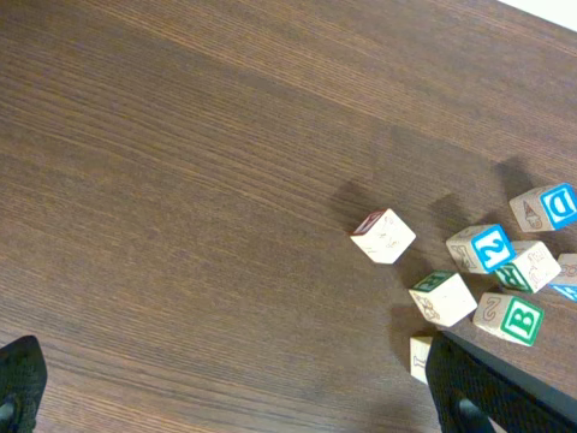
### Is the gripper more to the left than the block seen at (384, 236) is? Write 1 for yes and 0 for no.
1

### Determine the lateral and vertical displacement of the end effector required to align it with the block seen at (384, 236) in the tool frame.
10.9 cm right, 6.9 cm down

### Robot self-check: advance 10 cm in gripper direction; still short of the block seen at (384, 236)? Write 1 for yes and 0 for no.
1

